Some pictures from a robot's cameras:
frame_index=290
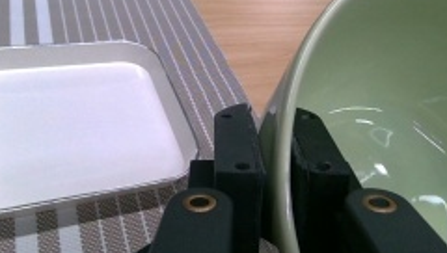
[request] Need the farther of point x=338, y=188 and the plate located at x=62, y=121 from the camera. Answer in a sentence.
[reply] Of point x=338, y=188 and the plate located at x=62, y=121, the one farther from the camera is the plate located at x=62, y=121.
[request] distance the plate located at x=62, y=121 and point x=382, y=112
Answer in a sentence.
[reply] The distance from the plate located at x=62, y=121 to point x=382, y=112 is 0.226 metres.
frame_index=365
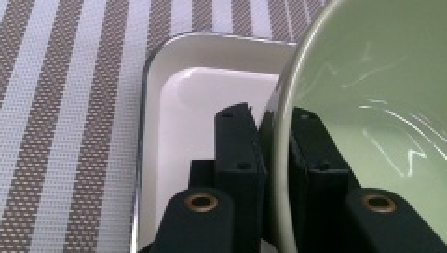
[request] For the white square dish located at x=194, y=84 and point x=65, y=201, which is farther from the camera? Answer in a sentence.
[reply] Seen from the camera, of the white square dish located at x=194, y=84 and point x=65, y=201 the further one is the white square dish located at x=194, y=84.
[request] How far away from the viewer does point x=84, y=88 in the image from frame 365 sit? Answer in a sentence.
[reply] The distance from the camera to point x=84, y=88 in the image from frame 365 is 0.180 metres.
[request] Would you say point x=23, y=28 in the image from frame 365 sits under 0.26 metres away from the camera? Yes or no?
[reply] yes
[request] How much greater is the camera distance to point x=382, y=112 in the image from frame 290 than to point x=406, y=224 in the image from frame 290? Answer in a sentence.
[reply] Point x=382, y=112 in the image from frame 290 sits deeper in the scene than point x=406, y=224 in the image from frame 290, by 0.090 metres.
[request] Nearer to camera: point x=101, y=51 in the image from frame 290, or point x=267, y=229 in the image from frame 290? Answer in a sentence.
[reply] Of point x=101, y=51 in the image from frame 290 and point x=267, y=229 in the image from frame 290, the camera is closer to point x=267, y=229 in the image from frame 290.
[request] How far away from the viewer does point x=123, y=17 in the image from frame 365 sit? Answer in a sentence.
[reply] Point x=123, y=17 in the image from frame 365 lies at roughly 0.206 metres from the camera.
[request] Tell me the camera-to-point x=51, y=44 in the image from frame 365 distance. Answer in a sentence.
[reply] The distance from the camera to point x=51, y=44 in the image from frame 365 is 0.188 metres.
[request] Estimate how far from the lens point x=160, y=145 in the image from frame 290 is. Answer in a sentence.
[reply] The estimated depth of point x=160, y=145 in the image from frame 290 from the camera is 0.295 metres.
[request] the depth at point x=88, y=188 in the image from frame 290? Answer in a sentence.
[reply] Along the camera's viewing axis, point x=88, y=188 in the image from frame 290 is 0.260 metres out.
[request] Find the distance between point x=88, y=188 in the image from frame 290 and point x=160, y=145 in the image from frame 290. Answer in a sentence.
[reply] The Euclidean distance from point x=88, y=188 in the image from frame 290 to point x=160, y=145 in the image from frame 290 measures 0.060 metres.
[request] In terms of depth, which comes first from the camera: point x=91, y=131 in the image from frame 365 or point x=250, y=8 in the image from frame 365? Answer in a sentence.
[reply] The nearer to the camera, of point x=91, y=131 in the image from frame 365 and point x=250, y=8 in the image from frame 365, is point x=91, y=131 in the image from frame 365.
